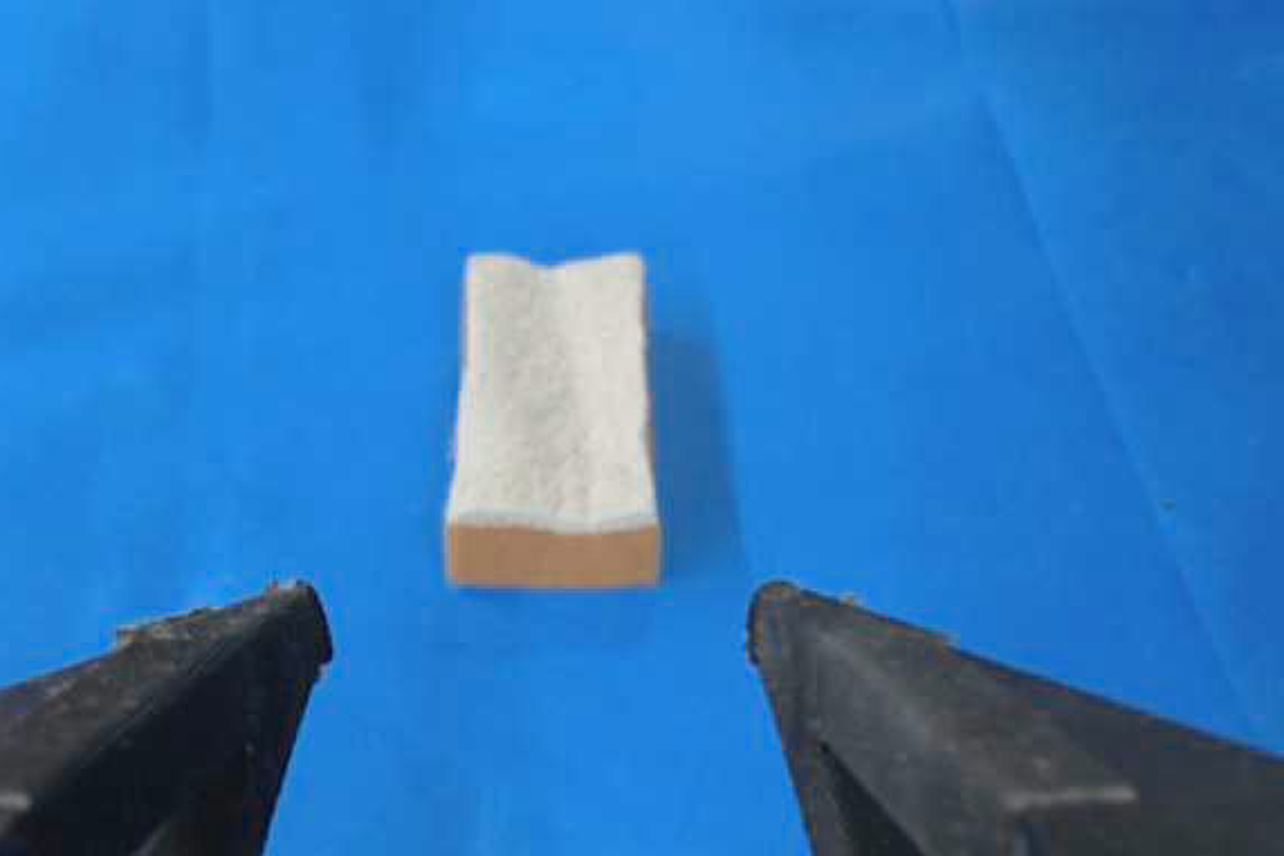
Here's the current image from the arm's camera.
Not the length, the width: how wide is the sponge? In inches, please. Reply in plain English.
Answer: About 2.1 in across.
